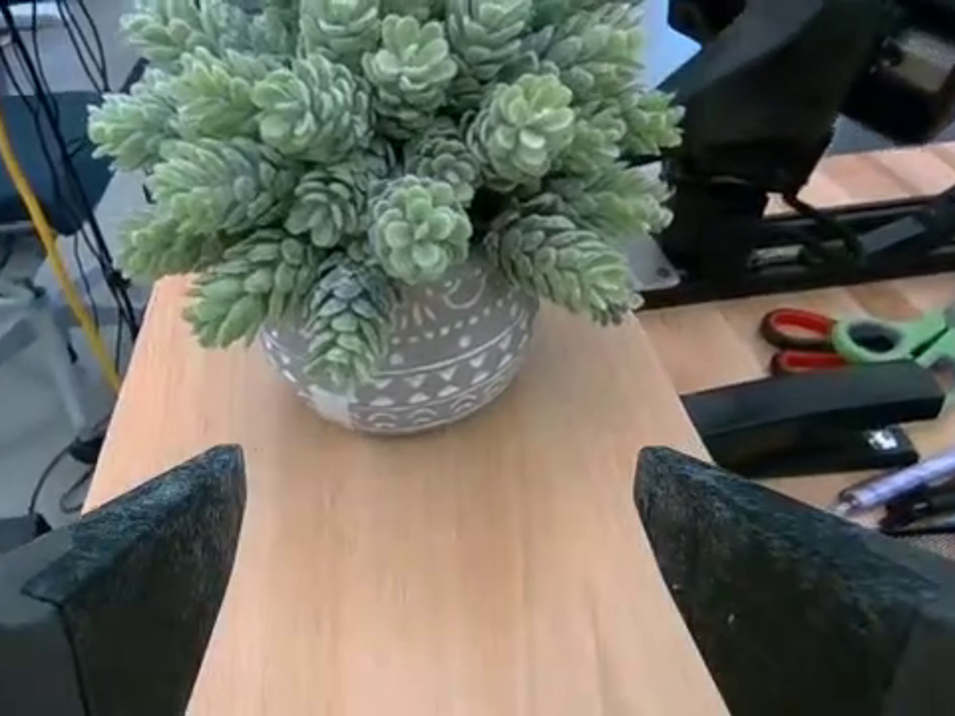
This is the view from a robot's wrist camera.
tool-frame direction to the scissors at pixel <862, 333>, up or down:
down
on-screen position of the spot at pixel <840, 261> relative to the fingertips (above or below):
above
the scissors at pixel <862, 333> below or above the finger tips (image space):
above
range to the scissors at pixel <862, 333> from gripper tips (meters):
0.415
